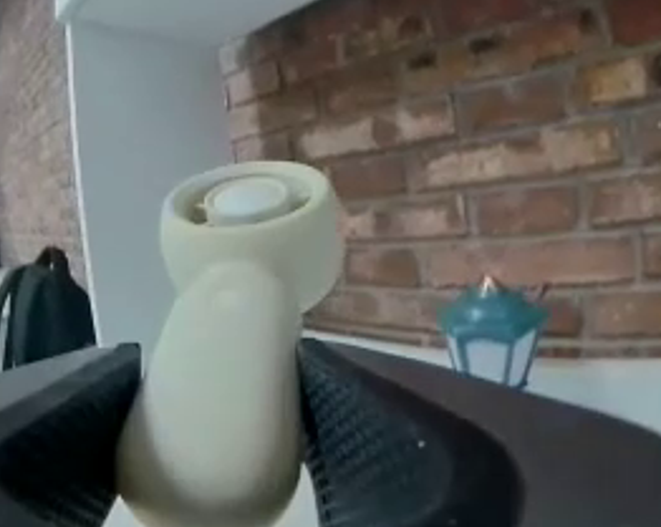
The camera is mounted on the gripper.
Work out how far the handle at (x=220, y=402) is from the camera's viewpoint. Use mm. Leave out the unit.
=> 91
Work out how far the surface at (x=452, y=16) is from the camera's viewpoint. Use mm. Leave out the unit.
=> 404
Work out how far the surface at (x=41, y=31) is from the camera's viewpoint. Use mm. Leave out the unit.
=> 1041
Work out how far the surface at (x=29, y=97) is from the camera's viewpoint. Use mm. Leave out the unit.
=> 1206
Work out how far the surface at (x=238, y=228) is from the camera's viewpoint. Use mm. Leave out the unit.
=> 115
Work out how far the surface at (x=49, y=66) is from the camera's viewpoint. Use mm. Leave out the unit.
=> 1036
